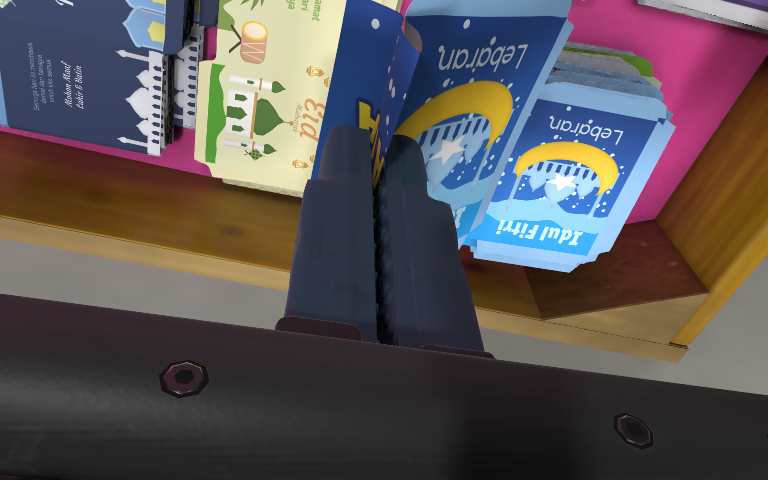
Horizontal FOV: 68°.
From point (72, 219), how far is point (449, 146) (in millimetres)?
212

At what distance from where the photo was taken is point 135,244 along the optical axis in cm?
28.9

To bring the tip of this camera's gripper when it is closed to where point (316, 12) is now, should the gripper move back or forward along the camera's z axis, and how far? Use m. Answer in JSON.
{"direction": "forward", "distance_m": 0.137}

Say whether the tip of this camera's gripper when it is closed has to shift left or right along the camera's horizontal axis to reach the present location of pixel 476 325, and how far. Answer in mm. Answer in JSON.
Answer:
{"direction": "right", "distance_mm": 19}

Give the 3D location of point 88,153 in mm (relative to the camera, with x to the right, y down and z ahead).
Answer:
(-174, -51, 336)

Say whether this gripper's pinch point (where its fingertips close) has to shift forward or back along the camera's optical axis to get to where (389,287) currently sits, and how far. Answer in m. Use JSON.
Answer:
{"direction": "back", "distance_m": 0.049}

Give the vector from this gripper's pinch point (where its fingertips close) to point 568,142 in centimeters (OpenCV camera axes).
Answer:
(9.5, -2.8, 13.1)

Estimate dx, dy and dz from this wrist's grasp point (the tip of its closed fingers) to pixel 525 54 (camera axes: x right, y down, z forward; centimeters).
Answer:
(4.6, -3.4, 1.7)

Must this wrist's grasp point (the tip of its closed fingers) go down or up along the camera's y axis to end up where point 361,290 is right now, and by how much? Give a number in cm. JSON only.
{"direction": "down", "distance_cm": 2.9}

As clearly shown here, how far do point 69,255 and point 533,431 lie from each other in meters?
0.550

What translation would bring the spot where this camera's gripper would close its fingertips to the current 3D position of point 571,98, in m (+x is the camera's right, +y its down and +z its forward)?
(0.092, -0.046, 0.117)

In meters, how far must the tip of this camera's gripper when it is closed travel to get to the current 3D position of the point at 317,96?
0.176

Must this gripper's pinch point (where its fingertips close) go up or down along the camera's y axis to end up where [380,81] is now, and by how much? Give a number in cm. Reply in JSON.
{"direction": "up", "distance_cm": 1.9}

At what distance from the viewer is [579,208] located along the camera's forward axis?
1.006 ft

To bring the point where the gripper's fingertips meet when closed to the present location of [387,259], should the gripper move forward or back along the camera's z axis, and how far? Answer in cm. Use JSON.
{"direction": "back", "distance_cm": 4.6}

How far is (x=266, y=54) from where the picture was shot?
299 millimetres

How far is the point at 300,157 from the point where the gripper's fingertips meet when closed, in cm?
19.3

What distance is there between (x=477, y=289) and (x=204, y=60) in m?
0.200

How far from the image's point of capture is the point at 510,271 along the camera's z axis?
0.365 metres

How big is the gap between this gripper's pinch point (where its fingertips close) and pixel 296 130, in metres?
0.185
